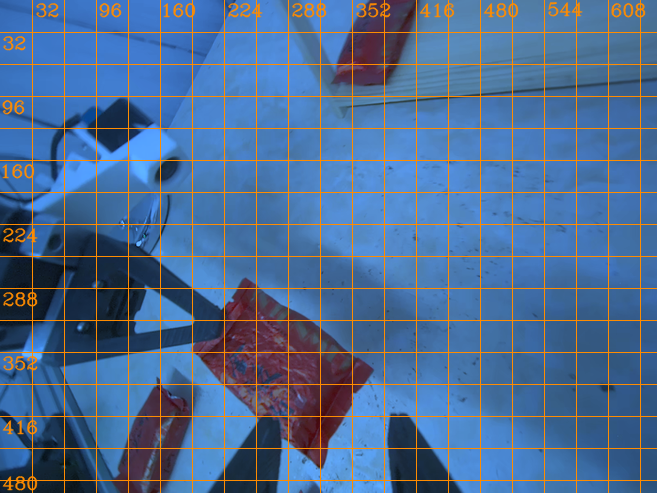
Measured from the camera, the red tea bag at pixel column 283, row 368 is 14.0 cm away.
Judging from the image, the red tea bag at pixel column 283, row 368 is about 8.1 cm long.
